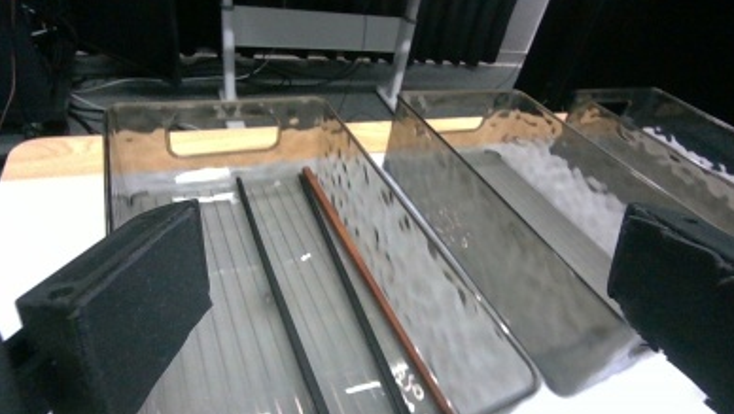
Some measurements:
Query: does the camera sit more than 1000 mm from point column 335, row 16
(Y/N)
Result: Y
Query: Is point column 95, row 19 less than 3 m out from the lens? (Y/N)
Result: Y
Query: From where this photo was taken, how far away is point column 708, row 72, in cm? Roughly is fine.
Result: approximately 109 cm
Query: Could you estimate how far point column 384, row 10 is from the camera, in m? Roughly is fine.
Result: approximately 2.08 m
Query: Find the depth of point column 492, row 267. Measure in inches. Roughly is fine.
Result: approximately 11 in
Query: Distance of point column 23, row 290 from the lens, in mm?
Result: approximately 242 mm
